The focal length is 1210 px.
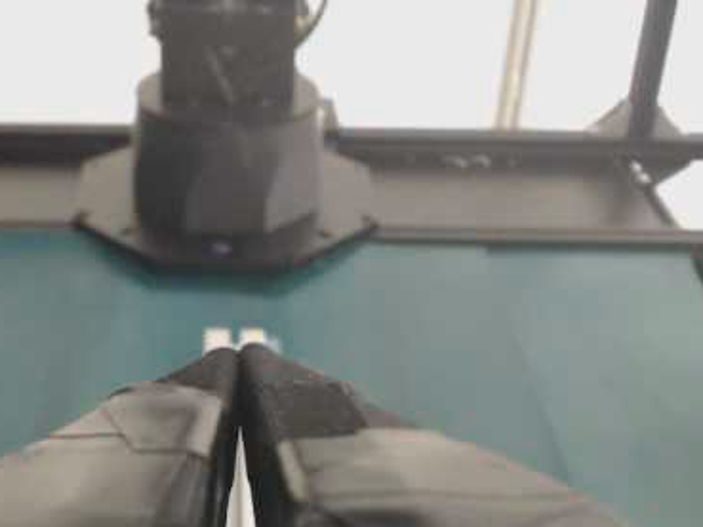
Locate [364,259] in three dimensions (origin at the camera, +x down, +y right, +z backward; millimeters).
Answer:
(-2, 7, -623)

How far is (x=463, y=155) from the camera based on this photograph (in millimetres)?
791

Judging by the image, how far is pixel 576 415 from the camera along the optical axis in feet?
1.712

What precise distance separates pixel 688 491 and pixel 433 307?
15.3 cm

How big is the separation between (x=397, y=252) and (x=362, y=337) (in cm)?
9.3

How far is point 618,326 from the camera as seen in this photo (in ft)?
1.960

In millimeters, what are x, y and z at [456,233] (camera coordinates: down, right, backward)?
(-16, 57, -667)

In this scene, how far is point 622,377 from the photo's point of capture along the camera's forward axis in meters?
0.554

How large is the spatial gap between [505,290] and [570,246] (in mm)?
67

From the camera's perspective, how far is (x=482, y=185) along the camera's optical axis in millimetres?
750

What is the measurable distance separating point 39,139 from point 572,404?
387 millimetres

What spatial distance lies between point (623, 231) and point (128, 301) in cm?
28.0

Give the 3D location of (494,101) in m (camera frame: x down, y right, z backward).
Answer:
(-0.136, 0.119, -1.039)

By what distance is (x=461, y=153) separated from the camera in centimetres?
79.1

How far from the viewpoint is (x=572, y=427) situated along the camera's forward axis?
1.684 feet

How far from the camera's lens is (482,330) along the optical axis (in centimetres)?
56.5

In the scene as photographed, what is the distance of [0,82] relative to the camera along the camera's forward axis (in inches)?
39.15
